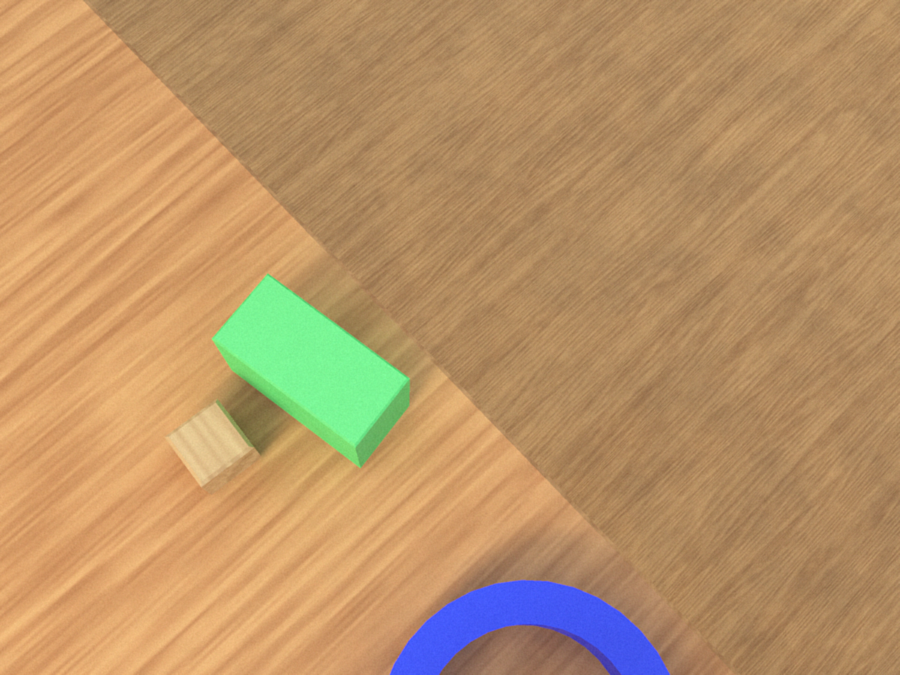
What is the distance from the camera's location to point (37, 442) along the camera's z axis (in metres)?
0.397

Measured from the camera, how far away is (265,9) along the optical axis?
46.03 inches

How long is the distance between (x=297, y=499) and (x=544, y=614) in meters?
0.102

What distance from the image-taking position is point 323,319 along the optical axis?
368 mm

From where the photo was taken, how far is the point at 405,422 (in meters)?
0.405

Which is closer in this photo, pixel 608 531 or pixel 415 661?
pixel 415 661

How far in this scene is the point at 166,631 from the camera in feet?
1.246

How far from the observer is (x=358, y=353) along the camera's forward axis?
1.196 feet

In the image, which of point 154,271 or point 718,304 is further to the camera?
point 718,304

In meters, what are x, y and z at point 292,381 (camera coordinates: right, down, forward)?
(-0.054, 0.015, 0.361)

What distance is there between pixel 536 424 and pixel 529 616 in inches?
27.09

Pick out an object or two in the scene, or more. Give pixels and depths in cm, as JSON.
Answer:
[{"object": "cube", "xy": [213, 447], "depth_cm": 37.6}]

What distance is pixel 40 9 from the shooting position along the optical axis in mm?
449

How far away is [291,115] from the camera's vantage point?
113.4 centimetres

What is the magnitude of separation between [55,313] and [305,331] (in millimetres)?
115

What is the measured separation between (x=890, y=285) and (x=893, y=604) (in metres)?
0.331

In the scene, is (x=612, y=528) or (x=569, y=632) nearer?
(x=569, y=632)

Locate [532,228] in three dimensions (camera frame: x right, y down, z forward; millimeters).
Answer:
(88, -116, 1108)
